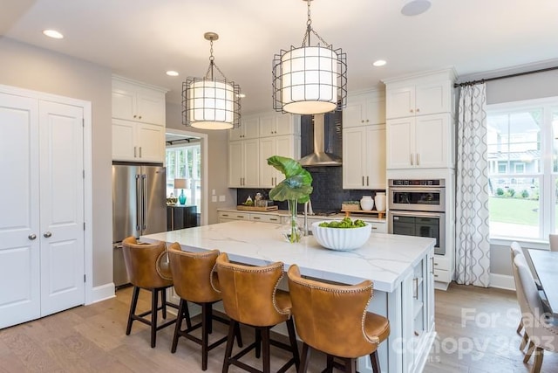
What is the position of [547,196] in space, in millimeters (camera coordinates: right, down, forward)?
(3227, 115, 3730)

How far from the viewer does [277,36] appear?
2898 millimetres

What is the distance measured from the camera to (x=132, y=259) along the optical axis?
101 inches

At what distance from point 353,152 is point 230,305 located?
336 cm

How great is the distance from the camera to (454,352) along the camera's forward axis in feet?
8.19

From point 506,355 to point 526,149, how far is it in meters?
2.64

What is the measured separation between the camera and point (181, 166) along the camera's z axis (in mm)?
7566

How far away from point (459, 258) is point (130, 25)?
14.9 ft

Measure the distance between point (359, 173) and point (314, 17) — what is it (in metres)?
2.61

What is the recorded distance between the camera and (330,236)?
2.24 meters

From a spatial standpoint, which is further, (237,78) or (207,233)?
(237,78)

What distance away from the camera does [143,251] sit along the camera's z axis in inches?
98.7

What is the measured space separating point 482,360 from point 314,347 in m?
1.64

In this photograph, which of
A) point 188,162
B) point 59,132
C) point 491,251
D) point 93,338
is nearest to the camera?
point 93,338

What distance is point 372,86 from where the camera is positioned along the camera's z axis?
4.44 m

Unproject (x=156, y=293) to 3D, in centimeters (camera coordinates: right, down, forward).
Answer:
(-104, 90, 263)

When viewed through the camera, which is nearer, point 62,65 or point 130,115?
point 62,65

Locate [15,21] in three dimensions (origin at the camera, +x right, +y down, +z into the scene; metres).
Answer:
(-2.24, -1.40, 2.63)

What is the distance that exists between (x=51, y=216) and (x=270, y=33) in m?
2.88

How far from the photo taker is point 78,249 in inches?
135

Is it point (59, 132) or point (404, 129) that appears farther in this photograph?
point (404, 129)

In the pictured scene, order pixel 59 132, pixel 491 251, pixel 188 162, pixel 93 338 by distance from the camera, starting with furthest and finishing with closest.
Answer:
1. pixel 188 162
2. pixel 491 251
3. pixel 59 132
4. pixel 93 338

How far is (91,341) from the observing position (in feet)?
8.76
